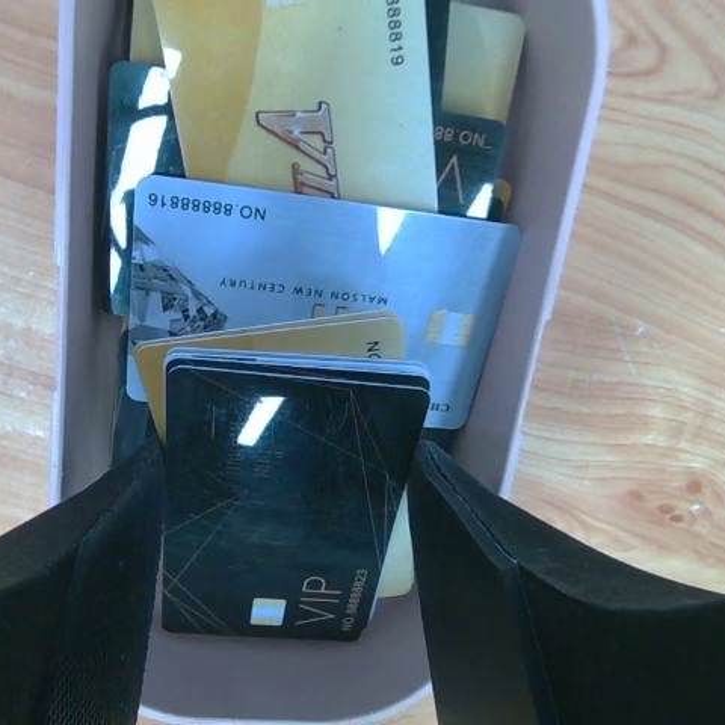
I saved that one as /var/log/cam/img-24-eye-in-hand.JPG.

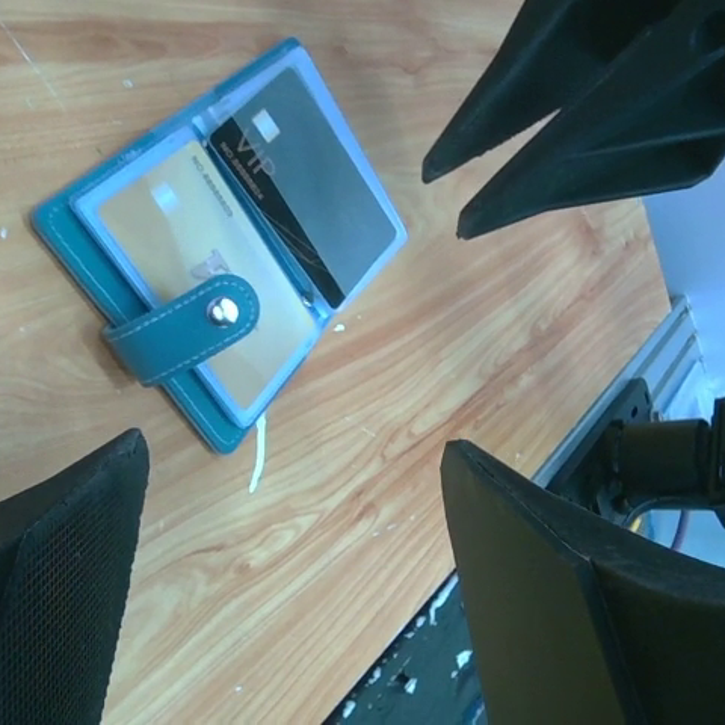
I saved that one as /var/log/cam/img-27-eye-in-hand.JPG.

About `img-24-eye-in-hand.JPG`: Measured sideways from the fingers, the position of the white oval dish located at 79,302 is 4.6 cm to the left.
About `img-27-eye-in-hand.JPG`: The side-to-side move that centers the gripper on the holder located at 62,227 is 7.4 cm to the left.
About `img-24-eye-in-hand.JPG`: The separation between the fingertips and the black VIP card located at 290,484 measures 0.8 cm.
